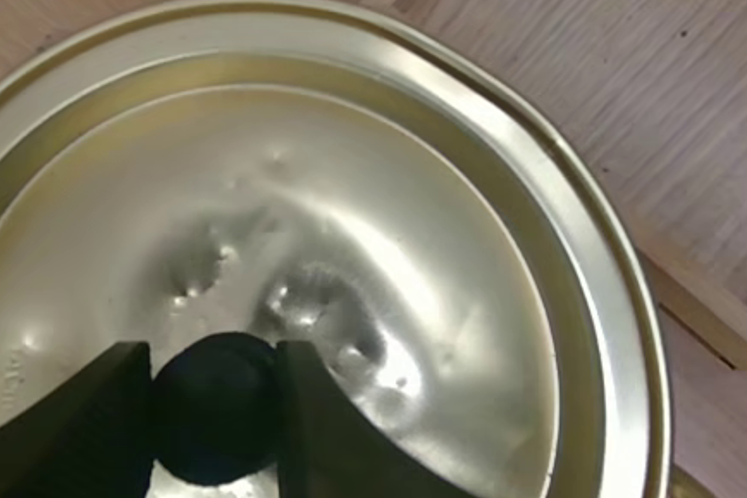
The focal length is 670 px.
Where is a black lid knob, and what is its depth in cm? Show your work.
Pixel: (216, 409)
Edge pixels: (216, 335), (216, 486)
Apparent size = 486 - 335 = 151 px
True size ≈ 2.7 cm
Distance from the camera = focal length · true size / apparent size = 670 · 2.7 / 151 = 12.0 cm
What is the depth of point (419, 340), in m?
0.138
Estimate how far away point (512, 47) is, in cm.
21.6
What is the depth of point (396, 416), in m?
0.136
